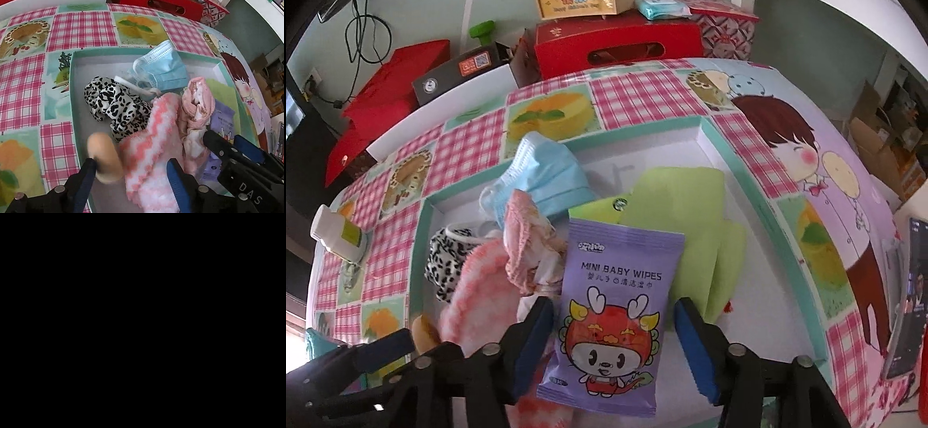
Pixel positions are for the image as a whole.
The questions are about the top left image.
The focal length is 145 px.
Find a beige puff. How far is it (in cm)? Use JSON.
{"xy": [104, 153], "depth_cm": 11.6}
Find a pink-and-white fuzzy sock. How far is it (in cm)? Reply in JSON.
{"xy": [149, 157], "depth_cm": 12.3}
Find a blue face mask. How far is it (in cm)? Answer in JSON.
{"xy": [163, 68], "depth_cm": 18.0}
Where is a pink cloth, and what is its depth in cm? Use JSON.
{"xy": [197, 103], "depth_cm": 14.1}
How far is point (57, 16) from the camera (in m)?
0.211
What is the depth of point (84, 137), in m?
0.159
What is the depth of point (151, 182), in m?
0.129
